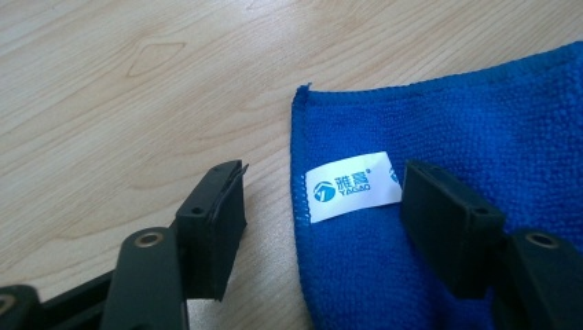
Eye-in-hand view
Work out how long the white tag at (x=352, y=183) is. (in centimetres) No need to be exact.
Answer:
approximately 3 centimetres
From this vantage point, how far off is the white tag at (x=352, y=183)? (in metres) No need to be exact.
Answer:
approximately 0.10 metres
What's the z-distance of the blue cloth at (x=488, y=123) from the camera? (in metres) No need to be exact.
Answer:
approximately 0.11 metres
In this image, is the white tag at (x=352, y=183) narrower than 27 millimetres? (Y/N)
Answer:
Y
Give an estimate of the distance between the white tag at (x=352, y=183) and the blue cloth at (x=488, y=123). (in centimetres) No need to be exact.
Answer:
approximately 6 centimetres
